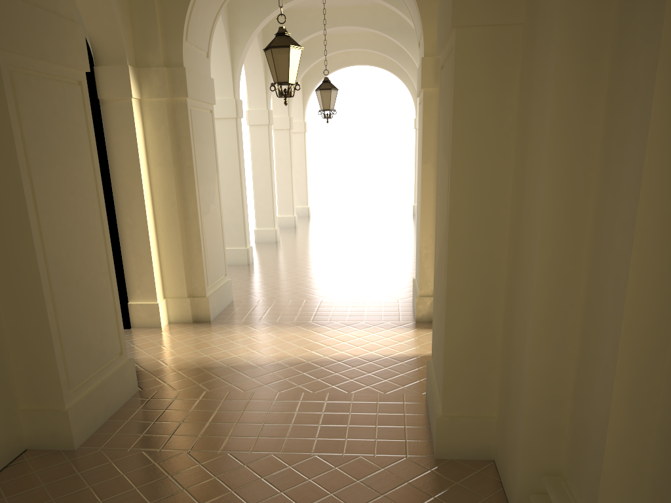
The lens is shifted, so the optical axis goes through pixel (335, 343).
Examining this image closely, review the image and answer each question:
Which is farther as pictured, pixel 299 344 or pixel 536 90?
pixel 299 344

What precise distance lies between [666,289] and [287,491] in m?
3.23

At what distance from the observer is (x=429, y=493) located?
4784 mm

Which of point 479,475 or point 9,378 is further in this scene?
point 9,378

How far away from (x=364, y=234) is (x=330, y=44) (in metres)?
6.83

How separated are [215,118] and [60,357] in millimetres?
10038

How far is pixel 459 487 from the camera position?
15.9ft

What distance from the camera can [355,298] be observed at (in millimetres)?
11155

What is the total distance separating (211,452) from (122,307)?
4.84 meters

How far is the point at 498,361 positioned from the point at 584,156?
6.54 ft

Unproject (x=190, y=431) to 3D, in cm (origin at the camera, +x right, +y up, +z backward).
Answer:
(-151, -92, -598)

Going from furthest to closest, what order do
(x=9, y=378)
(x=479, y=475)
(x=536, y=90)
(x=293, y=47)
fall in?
1. (x=293, y=47)
2. (x=9, y=378)
3. (x=479, y=475)
4. (x=536, y=90)

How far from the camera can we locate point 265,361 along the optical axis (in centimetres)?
791

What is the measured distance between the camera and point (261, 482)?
16.4ft

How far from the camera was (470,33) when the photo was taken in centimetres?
423

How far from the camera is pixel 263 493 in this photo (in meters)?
4.85

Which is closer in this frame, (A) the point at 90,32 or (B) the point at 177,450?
(B) the point at 177,450

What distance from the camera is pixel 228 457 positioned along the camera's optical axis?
17.8 ft

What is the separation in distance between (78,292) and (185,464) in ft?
6.81

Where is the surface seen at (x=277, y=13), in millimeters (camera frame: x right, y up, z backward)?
(-1341, 7627, -13273)

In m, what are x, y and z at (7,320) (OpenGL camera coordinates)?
(-3.04, 0.21, -5.33)

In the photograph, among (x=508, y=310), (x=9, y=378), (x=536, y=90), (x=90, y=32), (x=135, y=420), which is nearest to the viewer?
(x=536, y=90)

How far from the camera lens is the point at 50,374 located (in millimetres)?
5462
